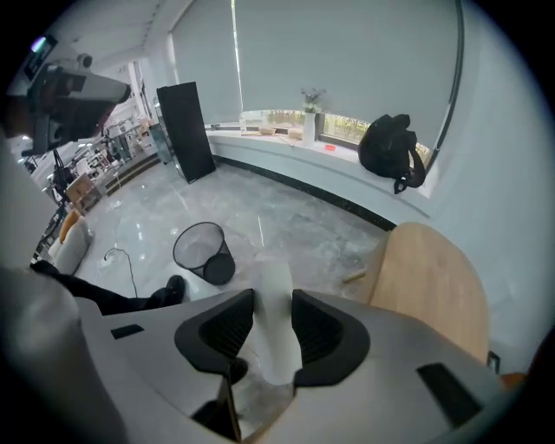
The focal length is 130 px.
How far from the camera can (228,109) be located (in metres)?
1.310

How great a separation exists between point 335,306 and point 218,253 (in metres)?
0.489

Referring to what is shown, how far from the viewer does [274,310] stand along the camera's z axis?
0.337 ft

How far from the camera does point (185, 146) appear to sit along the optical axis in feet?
3.785

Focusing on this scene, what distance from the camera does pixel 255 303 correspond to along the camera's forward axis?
106 millimetres

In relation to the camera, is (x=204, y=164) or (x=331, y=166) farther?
(x=204, y=164)

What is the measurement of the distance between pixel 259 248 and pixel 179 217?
0.794 m

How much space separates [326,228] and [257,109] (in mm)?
1350

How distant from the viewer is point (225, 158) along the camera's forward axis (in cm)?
165.3

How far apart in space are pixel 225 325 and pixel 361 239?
96.8 cm

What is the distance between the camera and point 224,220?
3.154 ft

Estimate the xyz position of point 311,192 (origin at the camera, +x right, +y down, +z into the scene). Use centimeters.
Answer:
(34.4, -27.7, 111.7)

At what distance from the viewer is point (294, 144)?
0.952 metres

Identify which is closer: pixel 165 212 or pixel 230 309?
pixel 230 309

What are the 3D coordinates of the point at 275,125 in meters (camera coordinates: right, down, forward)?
(0.027, -1.079, 1.231)

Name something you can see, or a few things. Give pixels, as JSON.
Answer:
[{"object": "black bag", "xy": [389, 152]}]

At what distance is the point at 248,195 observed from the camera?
3.806 feet

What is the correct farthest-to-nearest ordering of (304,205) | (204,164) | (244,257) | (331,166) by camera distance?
(204,164), (304,205), (331,166), (244,257)
